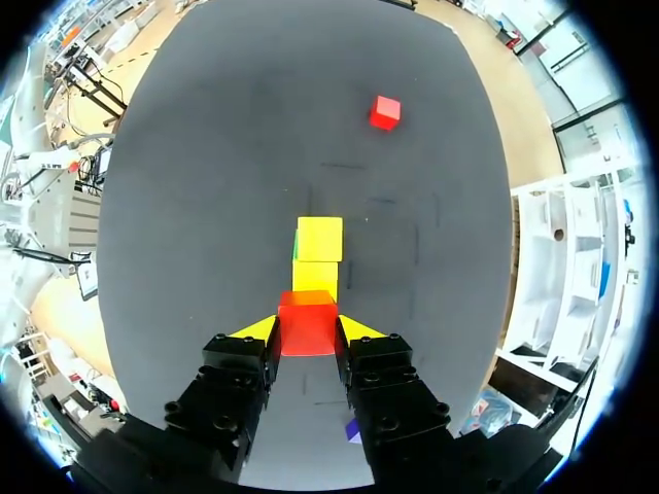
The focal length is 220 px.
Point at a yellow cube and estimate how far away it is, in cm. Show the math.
Pixel: (319, 234)
Edge pixels: (297, 239), (342, 239)
Size in pixels = 342 - 297 = 45 px
Physical size ≈ 3.0 cm
Distance from the camera = focal length · physical size / size in pixels = 220 · 3.0 / 45 = 14.7 cm
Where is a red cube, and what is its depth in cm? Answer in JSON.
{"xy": [385, 112], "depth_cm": 21.4}
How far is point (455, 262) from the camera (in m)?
0.244
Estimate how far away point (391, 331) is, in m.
0.236
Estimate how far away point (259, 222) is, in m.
0.231
